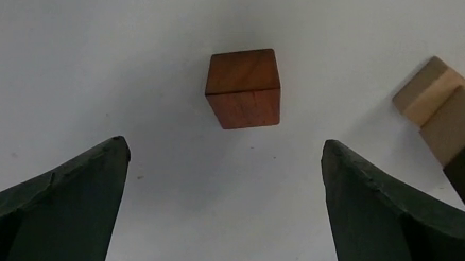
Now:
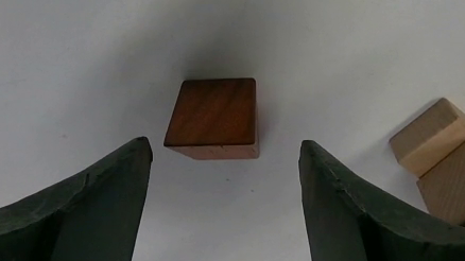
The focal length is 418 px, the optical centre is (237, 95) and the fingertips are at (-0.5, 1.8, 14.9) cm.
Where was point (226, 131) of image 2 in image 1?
[256, 82]
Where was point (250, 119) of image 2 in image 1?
[274, 74]
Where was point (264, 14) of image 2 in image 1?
out of view
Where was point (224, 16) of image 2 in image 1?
out of view
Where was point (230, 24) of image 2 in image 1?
[251, 4]
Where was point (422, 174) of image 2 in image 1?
[422, 124]
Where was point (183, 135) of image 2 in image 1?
[220, 86]
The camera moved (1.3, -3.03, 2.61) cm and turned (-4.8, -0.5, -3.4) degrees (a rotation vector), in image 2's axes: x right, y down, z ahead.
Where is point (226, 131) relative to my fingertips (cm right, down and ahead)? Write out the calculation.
In image 1: (256, 82)
Lens distortion: small
Without the rotation = (256, 82) rotated by (4.8, 0.5, 3.4) degrees = (262, 48)
Parallax in y = 48 - 131 = -83 px
Pixels from centre = 48 - 95 = -47 px
Depth = (focal length × move down - pixels from centre × move ahead) / parallax = (418 × (-3.03) - (-47) × 2.61) / (-83) = (-1266.54 - (-122.67)) / (-83) = -1143.87 / (-83) = 13.8 cm
Right of the camera = (x - centre x) × depth / focal length = (226 - 237) × 13.8 / 418 = -0.4 cm
Down from the camera = (y - centre y) × depth / focal length = (131 - 95) × 13.8 / 418 = 1.2 cm
From the fingertips = (right, down, depth) - fingertips = (-0.4, 1.2, 13.8) - (-0.5, 1.8, 14.9) = (0.1, -0.6, -1.1) cm
Between the fingers? maybe
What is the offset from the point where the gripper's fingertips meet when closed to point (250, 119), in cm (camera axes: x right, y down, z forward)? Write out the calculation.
In image 1: (274, 74)
Lens distortion: small
Without the rotation = (274, 74) rotated by (4.8, 0.5, 3.4) degrees = (280, 41)
Parallax in y = 41 - 119 = -78 px
Pixels from centre = 41 - 95 = -54 px
Depth = (focal length × move down - pixels from centre × move ahead) / parallax = (418 × (-3.03) - (-54) × 2.61) / (-78) = (-1266.54 - (-140.94)) / (-78) = -1125.6 / (-78) = 14.4 cm
Right of the camera = (x - centre x) × depth / focal length = (250 - 237) × 14.4 / 418 = 0.4 cm
Down from the camera = (y - centre y) × depth / focal length = (119 - 95) × 14.4 / 418 = 0.8 cm
From the fingertips = (right, down, depth) - fingertips = (0.4, 0.8, 14.4) - (-0.5, 1.8, 14.9) = (0.9, -1.0, -0.5) cm
Between the fingers? maybe
